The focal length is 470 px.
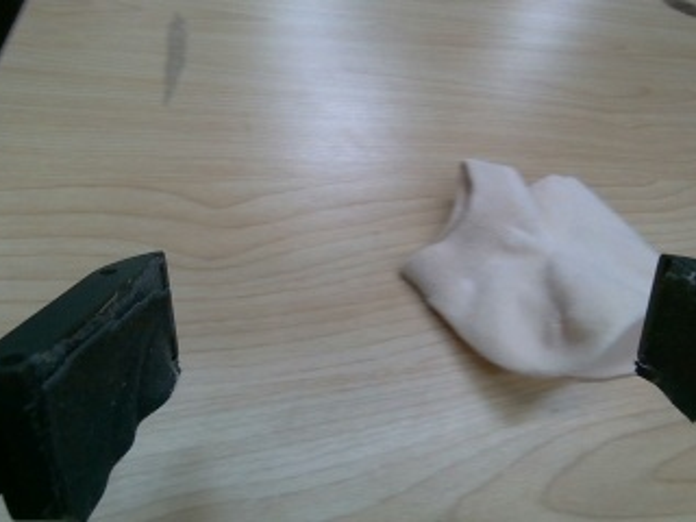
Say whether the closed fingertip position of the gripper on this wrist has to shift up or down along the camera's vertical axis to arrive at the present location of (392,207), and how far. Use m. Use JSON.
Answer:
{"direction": "up", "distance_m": 0.028}

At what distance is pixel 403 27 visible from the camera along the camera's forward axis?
0.308m

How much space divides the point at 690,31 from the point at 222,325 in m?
0.507

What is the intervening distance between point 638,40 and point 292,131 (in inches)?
13.37

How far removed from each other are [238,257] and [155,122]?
0.080 metres

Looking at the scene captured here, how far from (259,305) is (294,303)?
11 mm

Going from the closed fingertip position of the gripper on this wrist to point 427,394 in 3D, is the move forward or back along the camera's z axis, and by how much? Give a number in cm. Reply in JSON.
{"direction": "forward", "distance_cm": 2.9}

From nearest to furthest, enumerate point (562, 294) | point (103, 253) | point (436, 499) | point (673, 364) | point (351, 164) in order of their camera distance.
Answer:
point (673, 364)
point (436, 499)
point (103, 253)
point (562, 294)
point (351, 164)

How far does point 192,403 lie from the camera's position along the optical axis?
0.127 meters

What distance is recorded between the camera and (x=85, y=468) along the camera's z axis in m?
0.063

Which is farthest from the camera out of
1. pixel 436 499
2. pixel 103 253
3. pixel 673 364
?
pixel 103 253

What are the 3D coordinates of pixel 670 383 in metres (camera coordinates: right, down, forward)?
(0.057, 0.022, 0.082)

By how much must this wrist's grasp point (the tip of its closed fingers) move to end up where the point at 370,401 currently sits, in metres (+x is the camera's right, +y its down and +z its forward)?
(-0.006, 0.034, 0.024)

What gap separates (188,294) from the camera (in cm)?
14.8

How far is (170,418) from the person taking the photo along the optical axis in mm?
123

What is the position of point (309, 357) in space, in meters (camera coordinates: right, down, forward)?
(-0.011, 0.029, 0.141)

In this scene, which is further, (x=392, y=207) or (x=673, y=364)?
(x=392, y=207)

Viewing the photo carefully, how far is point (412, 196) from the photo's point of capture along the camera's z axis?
19.7cm

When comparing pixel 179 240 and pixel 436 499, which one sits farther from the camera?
pixel 179 240

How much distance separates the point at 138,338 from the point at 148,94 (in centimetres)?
16.9

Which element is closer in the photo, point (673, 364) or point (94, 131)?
point (673, 364)

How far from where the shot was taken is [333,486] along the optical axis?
0.393 ft

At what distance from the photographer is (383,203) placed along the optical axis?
0.192 metres

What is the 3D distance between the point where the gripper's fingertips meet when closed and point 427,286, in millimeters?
55

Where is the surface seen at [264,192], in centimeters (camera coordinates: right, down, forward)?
(-3.2, -2.6, 18.2)

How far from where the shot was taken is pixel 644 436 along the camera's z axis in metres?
0.144

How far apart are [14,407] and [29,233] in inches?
4.66
